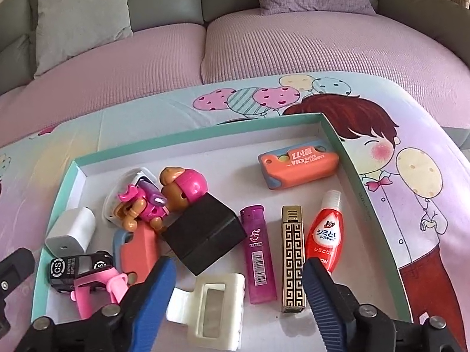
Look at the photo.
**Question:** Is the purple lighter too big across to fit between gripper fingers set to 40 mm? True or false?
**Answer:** false

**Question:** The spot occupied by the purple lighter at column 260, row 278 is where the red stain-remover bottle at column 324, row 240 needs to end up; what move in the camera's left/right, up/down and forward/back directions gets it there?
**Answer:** left 47 mm / down 26 mm / back 1 mm

